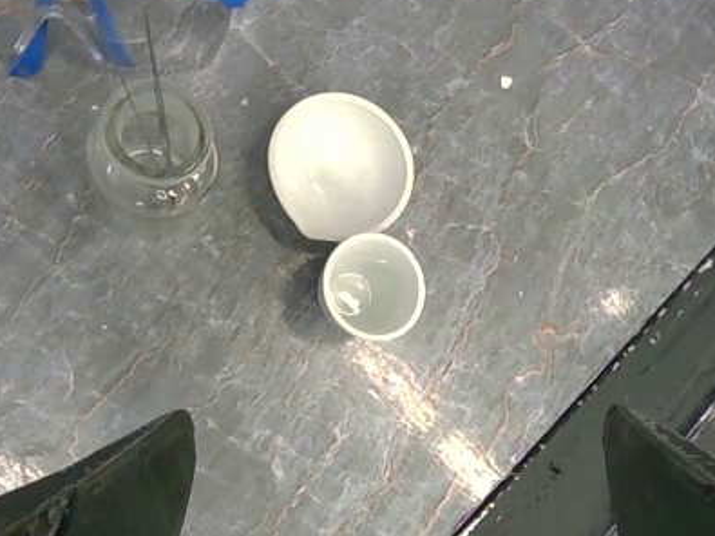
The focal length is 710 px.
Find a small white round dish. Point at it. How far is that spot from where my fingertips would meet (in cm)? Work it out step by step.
Where the fingertips would meet: pixel (398, 426), depth ≈ 14.9 cm
Small white round dish: pixel (337, 153), depth ≈ 31.6 cm
Ahead = object depth - fingertip depth = 31.6 - 14.9 = 16.7 cm
Right of the fingertips ≈ -2.9 cm
Down from the fingertips ≈ -10.1 cm
Distance = √(ahead² + right² + down²) = √(16.7² + (-2.9)² + (-10.1)²) = 19.7 cm
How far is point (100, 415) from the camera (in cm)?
29.2
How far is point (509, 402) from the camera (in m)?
0.360
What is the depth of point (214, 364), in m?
0.309
